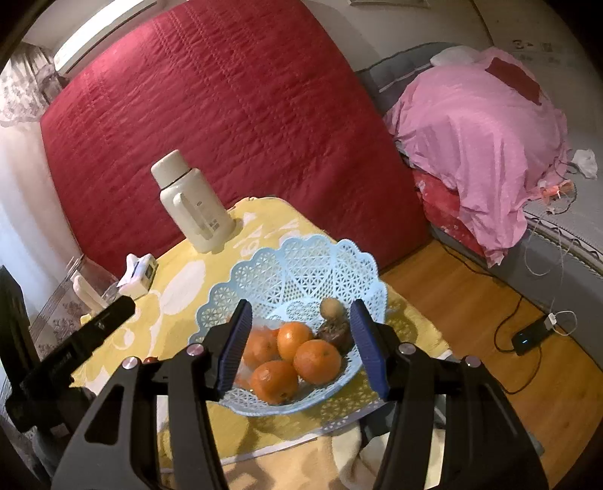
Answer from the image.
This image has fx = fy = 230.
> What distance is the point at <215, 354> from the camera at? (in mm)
77 mm from the camera.
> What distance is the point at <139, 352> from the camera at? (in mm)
335 mm from the camera.
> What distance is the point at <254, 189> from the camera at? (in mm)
1009 mm from the camera.
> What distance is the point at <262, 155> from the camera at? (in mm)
981 mm from the camera.
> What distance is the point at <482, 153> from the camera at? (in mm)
620 mm from the camera.
